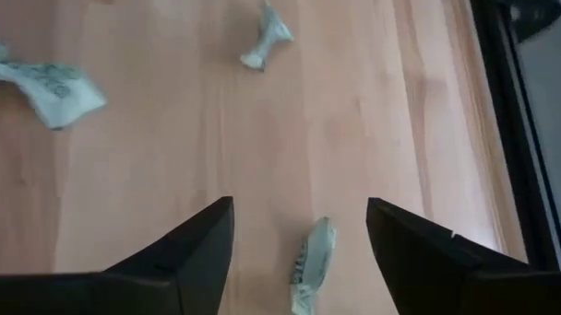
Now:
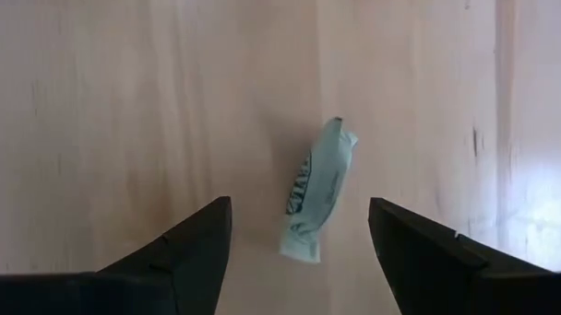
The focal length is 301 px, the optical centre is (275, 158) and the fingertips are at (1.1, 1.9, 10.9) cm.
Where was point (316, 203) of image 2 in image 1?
[312, 276]
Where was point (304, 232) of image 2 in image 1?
[305, 297]
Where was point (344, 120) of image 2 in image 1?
[330, 218]
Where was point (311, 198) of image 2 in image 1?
[308, 273]
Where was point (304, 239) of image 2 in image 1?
[304, 303]
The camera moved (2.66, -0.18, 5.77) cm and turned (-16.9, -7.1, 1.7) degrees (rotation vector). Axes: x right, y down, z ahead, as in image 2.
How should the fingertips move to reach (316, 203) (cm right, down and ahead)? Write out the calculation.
In image 1: (312, 276)
Lens distortion: small
Without the rotation = (312, 276) rotated by (16.9, 7.1, -1.7) degrees = (349, 182)
Shift in x = 349 − 316 = 33 px
Pixels from centre = 349 − 275 = 74 px
Depth = (focal length × move right − pixels from centre × move ahead) ÷ shift = (301 × 2.66 − 74 × 5.77) ÷ 33 = (800.66 − 426.98) ÷ 33 = 373.68 ÷ 33 = 11.3 cm
Right of the camera = (x − centre x) × depth ÷ focal length = (316 − 275) × 11.3 ÷ 301 = 1.5 cm
Down from the camera = (y − centre y) × depth ÷ focal length = (203 − 158) × 11.3 ÷ 301 = 1.7 cm
Offset = (right, down, depth) − fingertips = (1.5, 1.7, 11.3) − (1.1, 1.9, 10.9) = (0.4, -0.2, 0.4) cm
Between the fingers? yes
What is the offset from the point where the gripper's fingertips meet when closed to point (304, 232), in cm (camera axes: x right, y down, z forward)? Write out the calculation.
In image 1: (305, 297)
Lens distortion: small
Without the rotation = (305, 297) rotated by (16.9, 7.1, -1.7) degrees = (342, 200)
Shift in x = 342 − 304 = 38 px
Pixels from centre = 342 − 275 = 67 px
Depth = (focal length × move right − pixels from centre × move ahead) ÷ shift = (301 × 2.66 − 67 × 5.77) ÷ 38 = (800.66 − 386.59) ÷ 38 = 414.07 ÷ 38 = 10.9 cm
Right of the camera = (x − centre x) × depth ÷ focal length = (304 − 275) × 10.9 ÷ 301 = 1.1 cm
Down from the camera = (y − centre y) × depth ÷ focal length = (232 − 158) × 10.9 ÷ 301 = 2.7 cm
Offset = (right, down, depth) − fingertips = (1.1, 2.7, 10.9) − (1.1, 1.9, 10.9) = (0.0, 0.8, 0.0) cm
Between the fingers? yes
